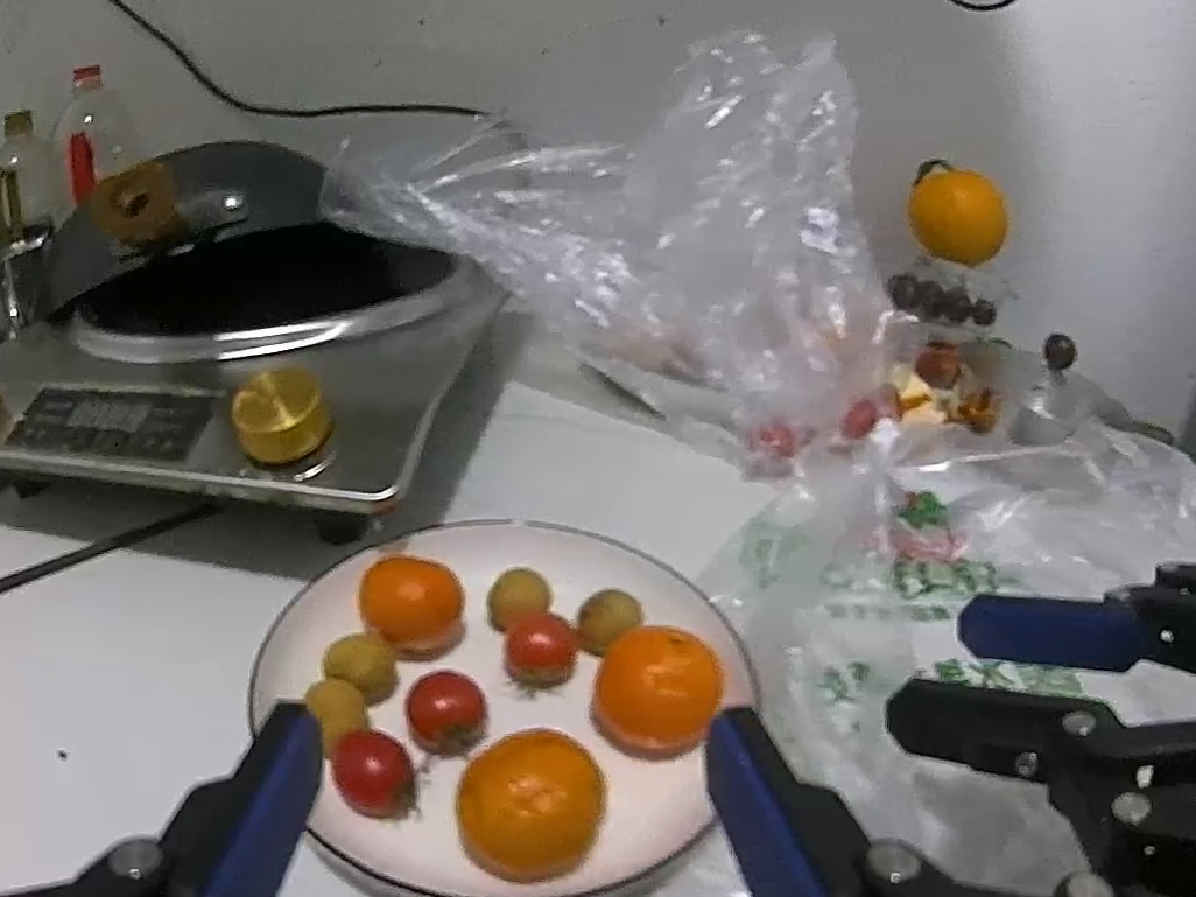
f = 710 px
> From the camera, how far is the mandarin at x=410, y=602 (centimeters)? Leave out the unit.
26.1
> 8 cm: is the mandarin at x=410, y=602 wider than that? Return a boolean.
false
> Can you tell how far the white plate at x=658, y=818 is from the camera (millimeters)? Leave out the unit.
219
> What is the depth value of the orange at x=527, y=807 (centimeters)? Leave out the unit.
18.4
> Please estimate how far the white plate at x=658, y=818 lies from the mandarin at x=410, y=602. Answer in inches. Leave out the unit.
4.6
